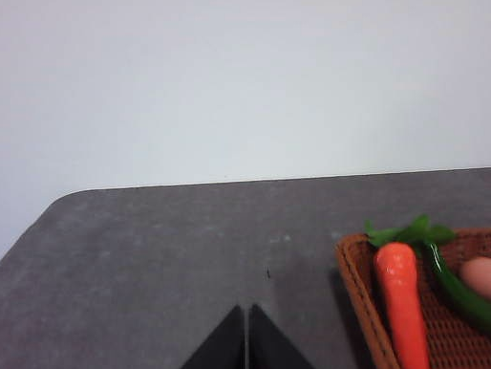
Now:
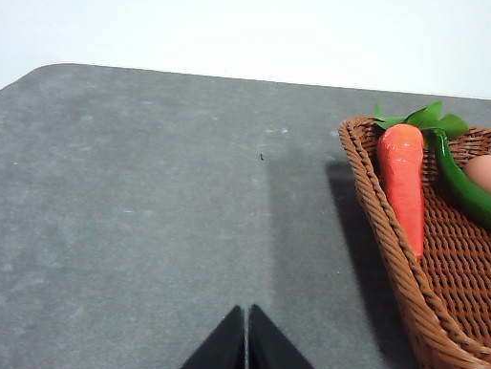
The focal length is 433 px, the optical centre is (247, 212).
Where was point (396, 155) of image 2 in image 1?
[392, 277]
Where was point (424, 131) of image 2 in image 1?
[415, 242]
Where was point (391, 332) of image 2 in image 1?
out of view
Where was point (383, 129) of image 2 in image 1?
[376, 248]
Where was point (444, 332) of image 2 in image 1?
out of view
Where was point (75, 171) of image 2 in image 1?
[99, 320]
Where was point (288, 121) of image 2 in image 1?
[289, 226]
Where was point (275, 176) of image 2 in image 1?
[283, 296]
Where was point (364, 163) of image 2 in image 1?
[361, 296]
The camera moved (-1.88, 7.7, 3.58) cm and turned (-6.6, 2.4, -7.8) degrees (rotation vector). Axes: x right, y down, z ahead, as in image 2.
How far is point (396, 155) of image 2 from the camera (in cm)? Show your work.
In image 1: (392, 277)
Lens distortion: small
With the camera's turn undone = (392, 277) rotated by (6.6, -2.4, 7.8) degrees = (364, 244)
Parallax in y = 244 - 155 = 89 px
Pixels from centre = 244 - 212 = 32 px
Depth = (focal length × move down - pixels from centre × move ahead) / parallax = (433 × 7.7 - 32 × 3.58) / 89 = (3334.1 - 114.56) / 89 = 3219.54 / 89 = 36.2 cm
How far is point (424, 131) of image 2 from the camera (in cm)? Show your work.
In image 1: (415, 242)
Lens distortion: small
With the camera's turn undone = (415, 242) rotated by (6.6, -2.4, 7.8) degrees = (392, 213)
Parallax in y = 213 - 131 = 82 px
Pixels from centre = 213 - 212 = 1 px
Depth = (focal length × move down - pixels from centre × move ahead) / parallax = (433 × 7.7 - 1 × 3.58) / 82 = (3334.1 - 3.58) / 82 = 3330.52 / 82 = 40.6 cm
